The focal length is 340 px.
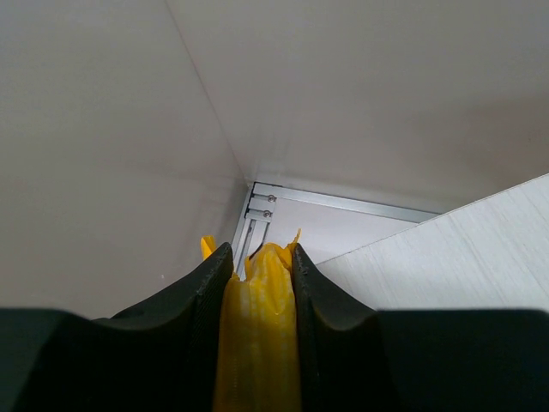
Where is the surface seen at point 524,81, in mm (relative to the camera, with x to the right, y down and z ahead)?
(216, -110, 287)

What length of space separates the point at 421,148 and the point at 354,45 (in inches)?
6.63

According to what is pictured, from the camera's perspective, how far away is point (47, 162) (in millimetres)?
217

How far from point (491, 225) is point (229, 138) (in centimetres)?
38.3

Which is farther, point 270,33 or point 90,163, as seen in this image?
point 270,33

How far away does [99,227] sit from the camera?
277 mm

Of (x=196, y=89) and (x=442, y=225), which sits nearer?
(x=442, y=225)

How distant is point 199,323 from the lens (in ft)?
0.268

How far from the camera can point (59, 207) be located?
232 mm

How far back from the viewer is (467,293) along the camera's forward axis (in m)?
0.165

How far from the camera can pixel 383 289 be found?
0.563ft

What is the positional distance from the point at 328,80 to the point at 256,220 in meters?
0.304

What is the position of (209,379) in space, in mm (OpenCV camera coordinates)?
(-18, 49, 95)

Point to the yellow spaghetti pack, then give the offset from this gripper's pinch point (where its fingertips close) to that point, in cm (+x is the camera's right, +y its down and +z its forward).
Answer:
[258, 344], offset (0.1, 2.5, -4.5)

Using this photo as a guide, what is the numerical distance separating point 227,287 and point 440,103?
0.309m

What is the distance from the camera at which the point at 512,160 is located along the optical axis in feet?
1.253

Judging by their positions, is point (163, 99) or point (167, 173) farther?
point (167, 173)

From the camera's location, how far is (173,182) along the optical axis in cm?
38.2
